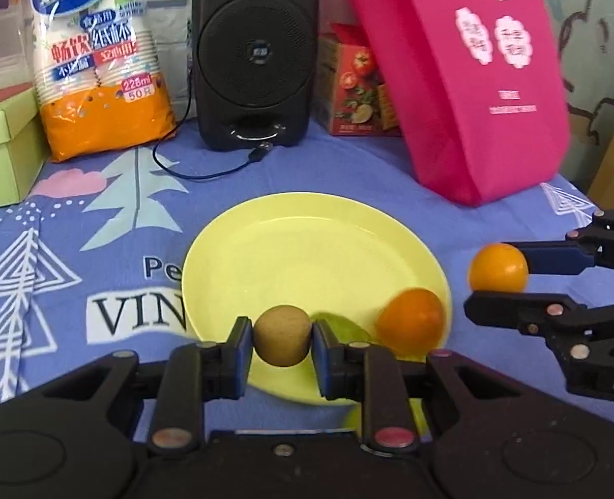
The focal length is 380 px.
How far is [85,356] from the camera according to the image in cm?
18.9

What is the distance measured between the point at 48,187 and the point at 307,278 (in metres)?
0.260

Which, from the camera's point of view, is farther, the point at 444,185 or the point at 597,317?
the point at 444,185

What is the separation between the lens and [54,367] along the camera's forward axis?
0.590 feet

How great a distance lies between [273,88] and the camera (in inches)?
13.92

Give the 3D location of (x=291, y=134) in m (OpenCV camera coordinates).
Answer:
(-0.016, -0.125, 0.398)

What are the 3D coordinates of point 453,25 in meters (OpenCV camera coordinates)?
(0.161, -0.235, 0.329)

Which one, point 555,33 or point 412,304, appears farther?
point 555,33

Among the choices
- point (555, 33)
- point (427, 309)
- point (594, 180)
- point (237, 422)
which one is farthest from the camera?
point (594, 180)

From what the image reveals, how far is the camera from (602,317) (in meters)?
0.114

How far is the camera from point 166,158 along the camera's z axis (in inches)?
14.26

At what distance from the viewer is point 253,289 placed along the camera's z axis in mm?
255

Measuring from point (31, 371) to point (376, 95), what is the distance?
0.426m

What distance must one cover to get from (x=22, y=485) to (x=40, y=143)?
1.312 ft

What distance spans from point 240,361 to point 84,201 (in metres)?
0.275

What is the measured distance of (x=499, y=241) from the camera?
1.101ft

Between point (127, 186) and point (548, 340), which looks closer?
point (548, 340)

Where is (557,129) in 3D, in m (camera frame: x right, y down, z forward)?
(0.363, -0.165, 0.435)

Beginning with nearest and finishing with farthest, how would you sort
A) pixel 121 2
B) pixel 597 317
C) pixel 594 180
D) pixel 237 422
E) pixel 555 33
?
1. pixel 597 317
2. pixel 237 422
3. pixel 121 2
4. pixel 555 33
5. pixel 594 180

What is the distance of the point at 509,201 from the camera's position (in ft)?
1.283

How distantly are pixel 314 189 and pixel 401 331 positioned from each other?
17.9 centimetres

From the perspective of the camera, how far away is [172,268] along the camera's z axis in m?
0.250

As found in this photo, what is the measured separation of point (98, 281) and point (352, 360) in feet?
0.654
